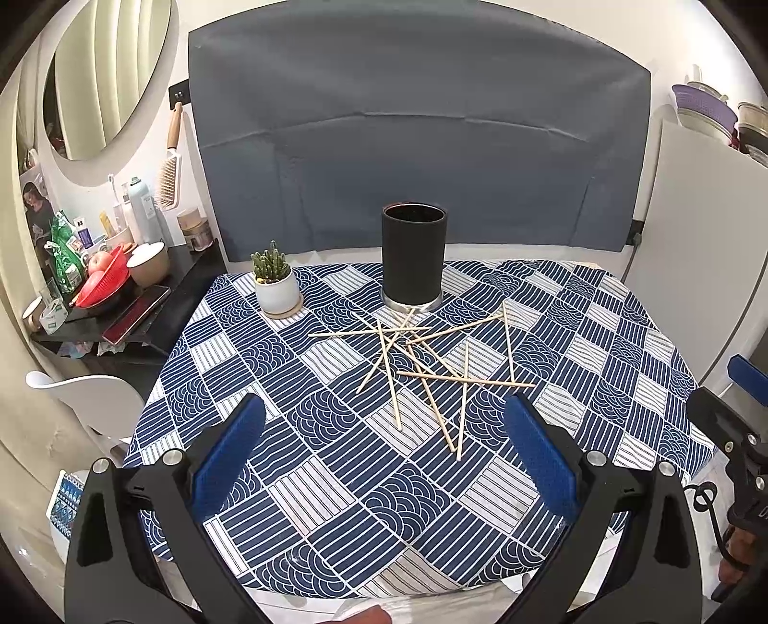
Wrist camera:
### Starting above the potted plant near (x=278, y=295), does the gripper need to move right in the image to reach the black cup?
Yes.

### In the camera image, which way does the gripper travel when it goes straight from the potted plant over to the black cup: right or left?
Right.

